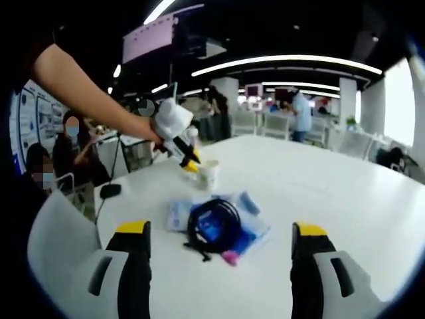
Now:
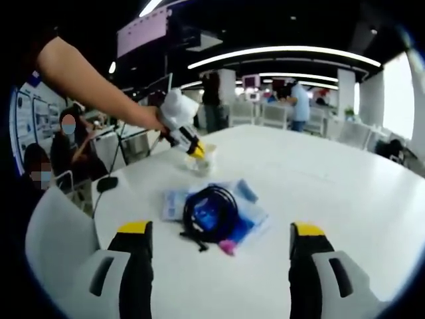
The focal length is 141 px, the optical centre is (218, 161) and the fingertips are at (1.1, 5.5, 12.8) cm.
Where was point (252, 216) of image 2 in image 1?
[254, 229]
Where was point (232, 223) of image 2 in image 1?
[234, 235]
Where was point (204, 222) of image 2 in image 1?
[208, 234]
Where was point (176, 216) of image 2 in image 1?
[181, 227]
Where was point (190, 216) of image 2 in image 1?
[194, 227]
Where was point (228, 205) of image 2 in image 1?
[231, 218]
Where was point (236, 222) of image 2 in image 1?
[239, 234]
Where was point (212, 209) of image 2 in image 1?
[215, 220]
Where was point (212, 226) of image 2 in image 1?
[216, 238]
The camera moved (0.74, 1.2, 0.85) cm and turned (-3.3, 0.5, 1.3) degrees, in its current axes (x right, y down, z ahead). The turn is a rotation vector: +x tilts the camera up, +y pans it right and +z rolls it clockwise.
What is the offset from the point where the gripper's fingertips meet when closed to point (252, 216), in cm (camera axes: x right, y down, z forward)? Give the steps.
In image 1: (254, 229)
Lens distortion: too large to triangulate
Depth by eye ≈ 22.6 cm
Right of the camera ≈ 5.9 cm
Down from the camera ≈ 9.5 cm
From the fingertips = (right, down, depth) − fingertips = (5.9, 9.5, 22.6) − (1.1, 5.5, 12.8) = (4.8, 4.0, 9.8) cm
If I closed now, would that point be between the fingertips? no
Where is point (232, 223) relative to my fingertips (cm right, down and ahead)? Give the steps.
In image 1: (234, 235)
Lens distortion: small
With the camera's turn undone = (234, 235) rotated by (3.3, -0.5, -1.3) degrees = (234, 225)
Parallax in x = 234 − 232 = 2 px, too small to triangulate
Depth by eye ≈ 23.2 cm
Right of the camera ≈ 2.4 cm
Down from the camera ≈ 11.0 cm
From the fingertips = (right, down, depth) − fingertips = (2.4, 11.0, 23.2) − (1.1, 5.5, 12.8) = (1.3, 5.5, 10.4) cm
If I closed now, would that point be between the fingertips? no
